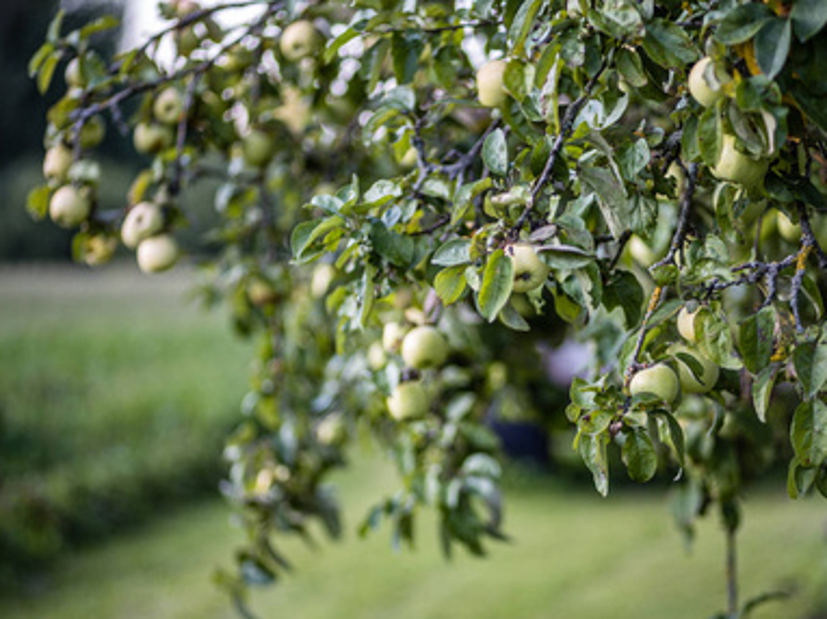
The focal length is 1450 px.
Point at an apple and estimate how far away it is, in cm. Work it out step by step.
Position in the image: (739, 165)
Edges: (719, 152), (760, 180)
Apparent size = √((760 - 719)² + (180 - 152)²) = 50 px
Physical size ≈ 5.5 cm
Distance from the camera = focal length · physical size / apparent size = 1450 · 5.5 / 50 = 159.5 cm
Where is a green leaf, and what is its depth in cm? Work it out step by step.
Position in the image: (494, 286)
Edges: (488, 321), (501, 252)
Apparent size = √((501 - 488)² + (321 - 252)²) = 70 px
Physical size ≈ 7.9 cm
Distance from the camera = focal length · physical size / apparent size = 1450 · 7.9 / 70 = 163.6 cm
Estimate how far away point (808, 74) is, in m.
1.477
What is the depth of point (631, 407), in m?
1.623
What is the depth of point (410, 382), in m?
2.146
